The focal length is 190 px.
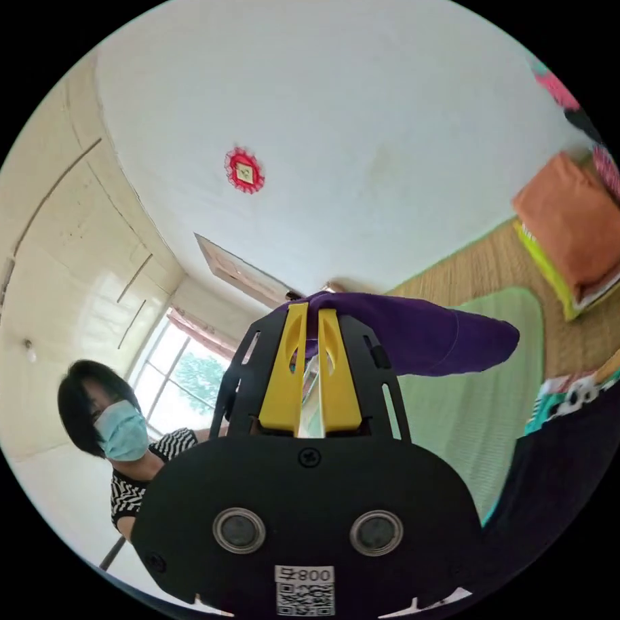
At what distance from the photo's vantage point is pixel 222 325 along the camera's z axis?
3.354 metres

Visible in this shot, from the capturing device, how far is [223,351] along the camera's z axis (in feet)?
10.739

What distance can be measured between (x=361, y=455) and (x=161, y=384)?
4.194 meters

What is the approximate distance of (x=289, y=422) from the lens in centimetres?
6.0

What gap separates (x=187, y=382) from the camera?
118.78 inches

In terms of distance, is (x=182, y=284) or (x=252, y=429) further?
(x=182, y=284)

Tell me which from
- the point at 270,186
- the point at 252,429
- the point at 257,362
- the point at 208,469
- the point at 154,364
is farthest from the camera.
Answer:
the point at 154,364

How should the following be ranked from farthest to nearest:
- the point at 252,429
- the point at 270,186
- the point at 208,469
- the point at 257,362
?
the point at 270,186, the point at 257,362, the point at 252,429, the point at 208,469

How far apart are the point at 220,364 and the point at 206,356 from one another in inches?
12.15

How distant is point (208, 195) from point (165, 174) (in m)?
0.540

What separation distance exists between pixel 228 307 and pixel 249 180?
294.2 centimetres

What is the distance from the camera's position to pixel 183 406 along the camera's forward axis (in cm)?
286.3

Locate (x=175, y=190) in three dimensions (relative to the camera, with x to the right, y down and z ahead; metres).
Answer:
(-1.088, -0.963, 1.126)

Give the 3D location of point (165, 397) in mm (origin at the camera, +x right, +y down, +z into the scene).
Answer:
(-2784, 1664, 2785)

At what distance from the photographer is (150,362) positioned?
9.345ft

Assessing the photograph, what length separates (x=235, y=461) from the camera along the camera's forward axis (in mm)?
41

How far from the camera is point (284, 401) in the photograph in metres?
0.066

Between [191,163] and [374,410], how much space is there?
1.515 m

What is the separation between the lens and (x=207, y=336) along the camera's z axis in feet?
10.637

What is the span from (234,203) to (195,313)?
2.903m

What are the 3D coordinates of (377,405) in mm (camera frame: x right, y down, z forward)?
(26, 36, 64)

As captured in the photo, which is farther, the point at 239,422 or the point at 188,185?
the point at 188,185

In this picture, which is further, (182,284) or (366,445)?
(182,284)
